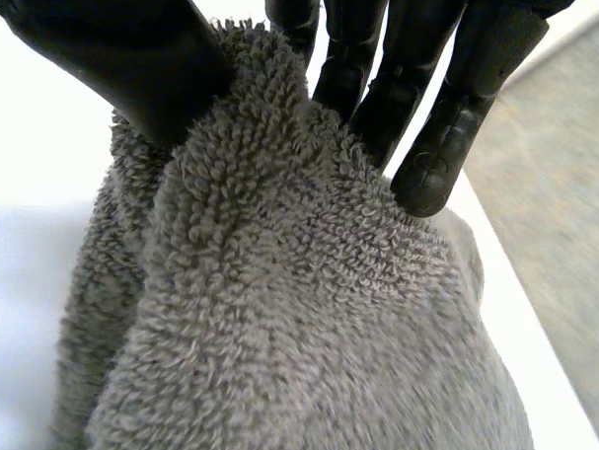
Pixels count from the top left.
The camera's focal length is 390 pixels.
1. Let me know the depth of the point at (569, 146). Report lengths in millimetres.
697 millimetres
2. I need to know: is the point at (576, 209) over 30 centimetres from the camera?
yes
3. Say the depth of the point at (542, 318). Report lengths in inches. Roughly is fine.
25 inches
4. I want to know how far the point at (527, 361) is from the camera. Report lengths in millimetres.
518 millimetres
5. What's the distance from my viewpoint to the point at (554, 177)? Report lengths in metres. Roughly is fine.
0.70 metres
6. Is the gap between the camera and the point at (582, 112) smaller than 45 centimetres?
no
